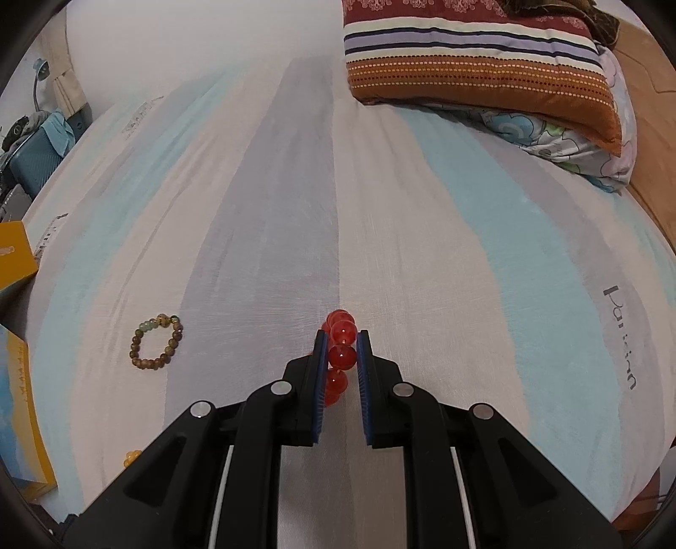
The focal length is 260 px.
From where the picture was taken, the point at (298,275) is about 232 millimeters away.
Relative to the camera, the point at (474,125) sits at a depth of 484 millimeters.
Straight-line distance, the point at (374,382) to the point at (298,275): 162 millimeters.
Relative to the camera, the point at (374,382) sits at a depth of 83 millimeters.
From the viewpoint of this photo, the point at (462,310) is 212 millimeters away.
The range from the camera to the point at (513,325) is 200 millimeters.
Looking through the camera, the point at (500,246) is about 254 millimeters away.
